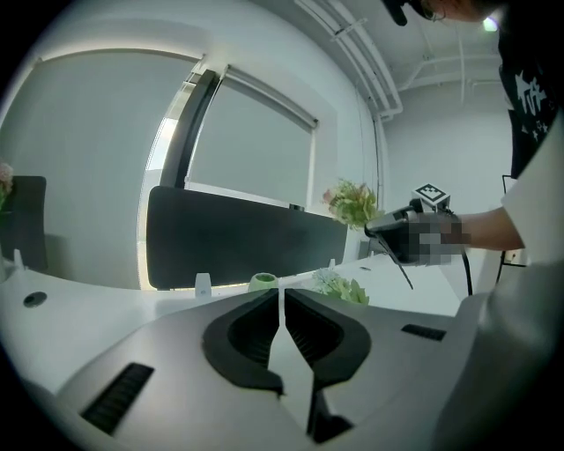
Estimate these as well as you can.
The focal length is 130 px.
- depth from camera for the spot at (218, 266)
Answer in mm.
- approximately 313 millimetres
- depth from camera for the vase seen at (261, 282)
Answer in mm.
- approximately 165 millimetres
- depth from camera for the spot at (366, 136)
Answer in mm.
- approximately 1125 millimetres
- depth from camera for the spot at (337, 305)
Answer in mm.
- approximately 72 millimetres
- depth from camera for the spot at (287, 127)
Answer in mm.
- approximately 723 millimetres
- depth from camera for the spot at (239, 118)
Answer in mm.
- approximately 540 millimetres
